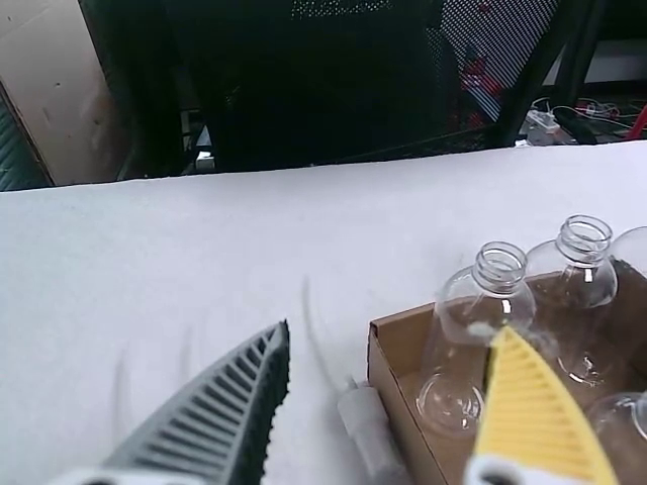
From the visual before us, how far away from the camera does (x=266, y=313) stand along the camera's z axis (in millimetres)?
303

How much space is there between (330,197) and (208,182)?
0.377ft

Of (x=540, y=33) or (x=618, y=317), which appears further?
(x=540, y=33)

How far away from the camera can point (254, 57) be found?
0.524 meters

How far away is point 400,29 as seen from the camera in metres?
0.501

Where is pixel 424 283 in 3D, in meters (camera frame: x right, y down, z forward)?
(0.069, 0.027, 0.316)

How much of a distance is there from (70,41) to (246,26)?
2.100 feet

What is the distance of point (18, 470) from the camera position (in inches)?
9.16

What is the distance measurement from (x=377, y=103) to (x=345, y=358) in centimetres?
38.5

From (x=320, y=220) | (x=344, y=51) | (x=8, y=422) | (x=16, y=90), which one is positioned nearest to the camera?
(x=8, y=422)

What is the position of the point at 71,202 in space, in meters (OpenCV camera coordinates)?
(-0.225, -0.037, 0.405)

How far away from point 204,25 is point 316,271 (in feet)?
1.084

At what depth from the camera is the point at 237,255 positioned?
1.131 feet

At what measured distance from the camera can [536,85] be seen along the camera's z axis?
0.539 metres

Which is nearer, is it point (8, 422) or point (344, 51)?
point (8, 422)

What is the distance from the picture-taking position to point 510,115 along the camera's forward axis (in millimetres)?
579

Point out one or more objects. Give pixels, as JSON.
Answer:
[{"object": "uncapped bottle necks", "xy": [501, 266]}]

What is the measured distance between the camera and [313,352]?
0.279m
